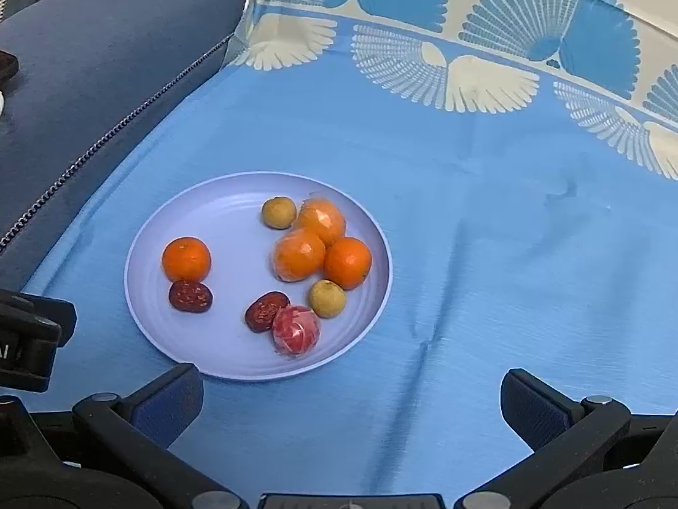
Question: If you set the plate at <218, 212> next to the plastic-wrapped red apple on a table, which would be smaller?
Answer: The plastic-wrapped red apple.

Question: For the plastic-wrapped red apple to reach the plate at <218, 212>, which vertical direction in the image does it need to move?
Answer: Up.

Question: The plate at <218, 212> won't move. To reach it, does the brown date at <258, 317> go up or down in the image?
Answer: Up.

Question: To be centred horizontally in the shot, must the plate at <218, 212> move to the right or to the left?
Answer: Right.

